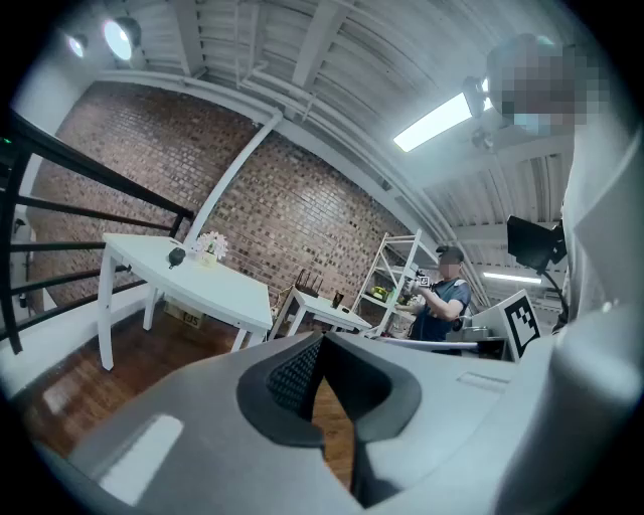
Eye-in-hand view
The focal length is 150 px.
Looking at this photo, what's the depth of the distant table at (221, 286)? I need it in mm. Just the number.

632

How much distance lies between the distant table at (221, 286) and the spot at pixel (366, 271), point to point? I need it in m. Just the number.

1.86

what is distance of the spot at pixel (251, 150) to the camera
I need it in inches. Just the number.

54

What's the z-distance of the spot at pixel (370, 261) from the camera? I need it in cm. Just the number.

213

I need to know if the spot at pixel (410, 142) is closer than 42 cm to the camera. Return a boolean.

False

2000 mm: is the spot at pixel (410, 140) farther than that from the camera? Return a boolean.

False

